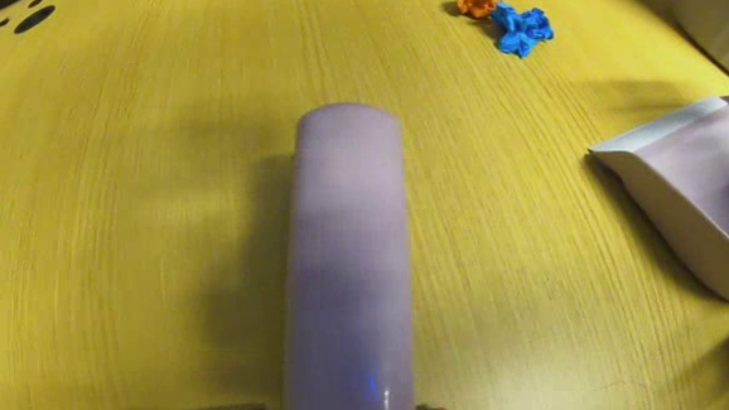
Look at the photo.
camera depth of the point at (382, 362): 10 cm
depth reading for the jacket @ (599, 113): Not found
